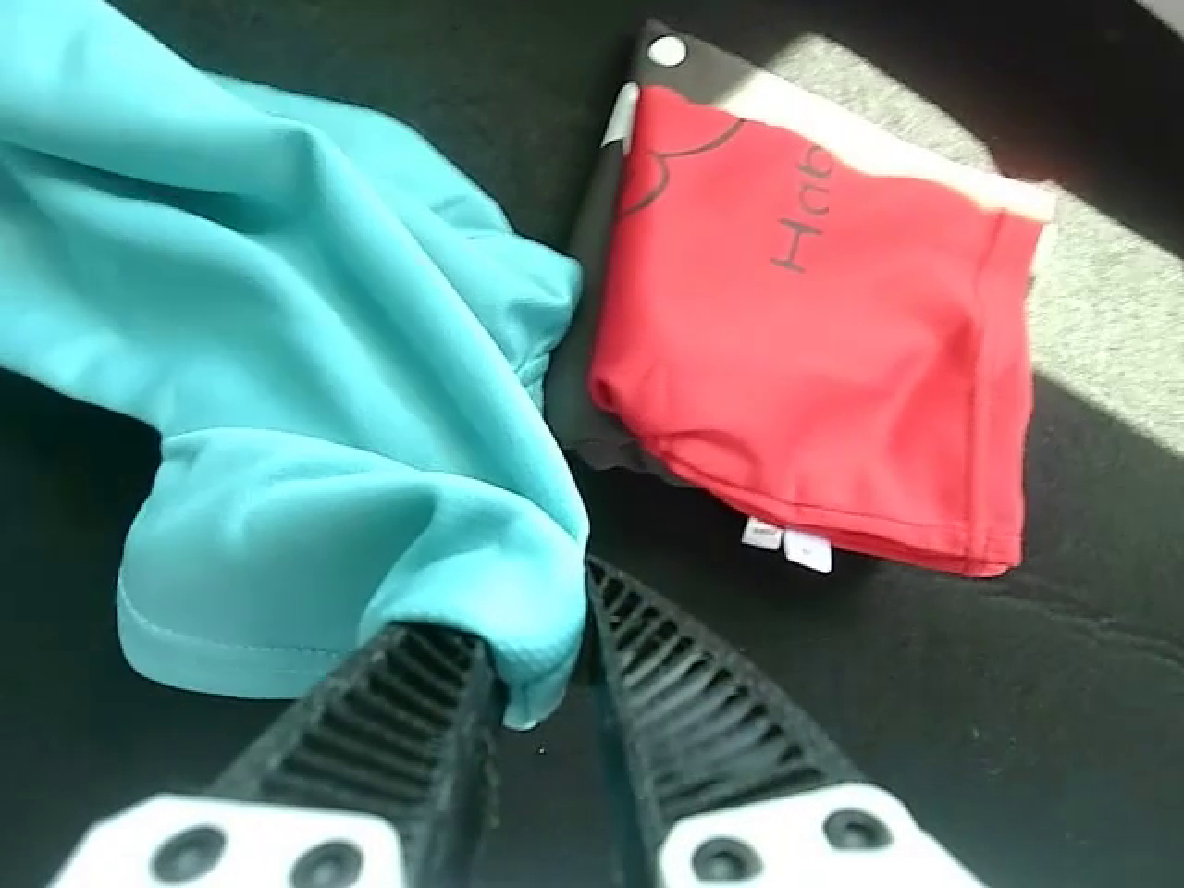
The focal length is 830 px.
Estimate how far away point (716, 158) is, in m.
0.27
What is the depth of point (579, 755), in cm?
28.1
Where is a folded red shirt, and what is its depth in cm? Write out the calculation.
Pixel: (833, 354)
Edge pixels: (578, 225), (1027, 423)
Apparent size = √((1027 − 578)² + (423 − 225)²) = 491 px
Real size ≈ 16.8 cm
Depth = focal length × real size / apparent size = 830 × 16.8 / 491 = 28.4 cm
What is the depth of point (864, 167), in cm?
29.8
